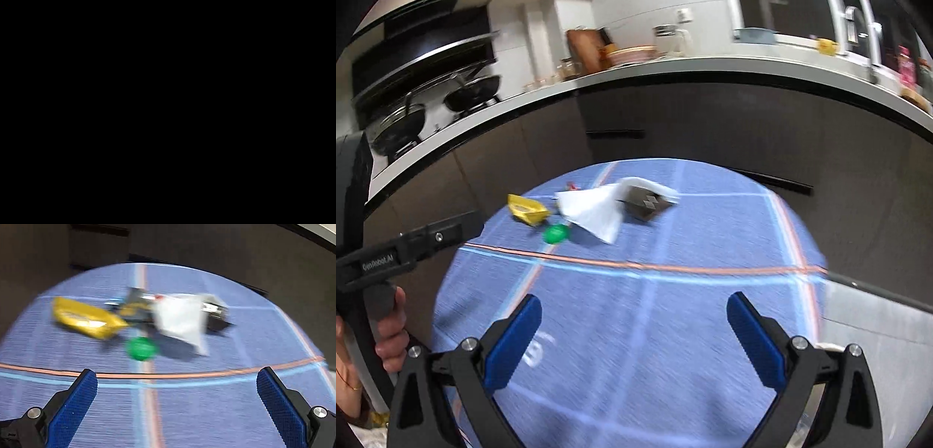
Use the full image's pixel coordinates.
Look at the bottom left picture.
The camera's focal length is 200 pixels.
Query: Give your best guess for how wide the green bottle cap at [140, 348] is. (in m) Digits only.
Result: 0.038
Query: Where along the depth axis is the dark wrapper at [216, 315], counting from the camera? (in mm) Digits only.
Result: 312
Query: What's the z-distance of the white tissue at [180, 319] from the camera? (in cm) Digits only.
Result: 26.5
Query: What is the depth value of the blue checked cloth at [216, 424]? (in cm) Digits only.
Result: 20.2
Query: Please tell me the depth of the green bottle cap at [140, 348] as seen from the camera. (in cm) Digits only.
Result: 25.9
